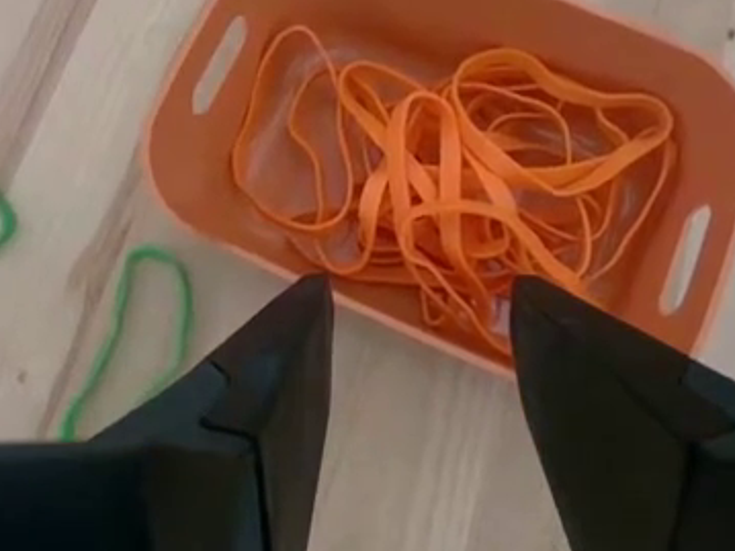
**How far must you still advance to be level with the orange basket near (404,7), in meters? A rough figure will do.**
Around 0.12 meters forward.

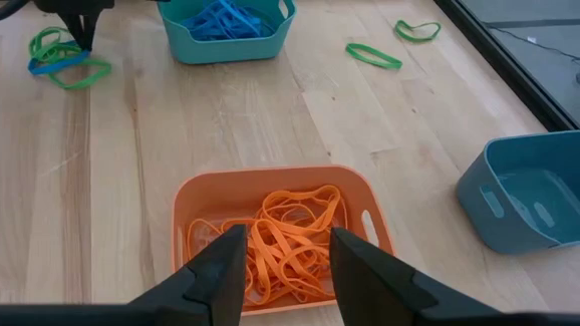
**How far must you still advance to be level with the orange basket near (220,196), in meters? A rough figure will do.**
Around 0.15 meters forward.

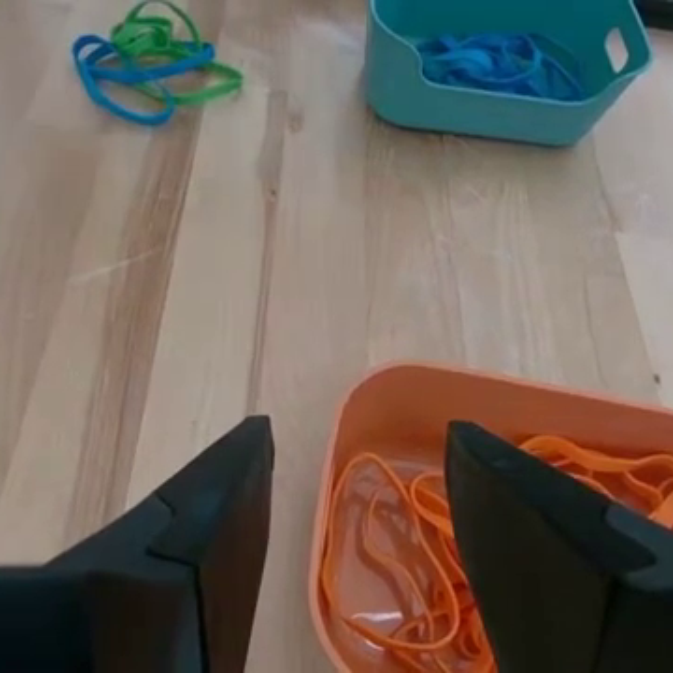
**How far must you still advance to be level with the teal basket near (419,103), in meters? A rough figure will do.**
Around 0.26 meters forward.

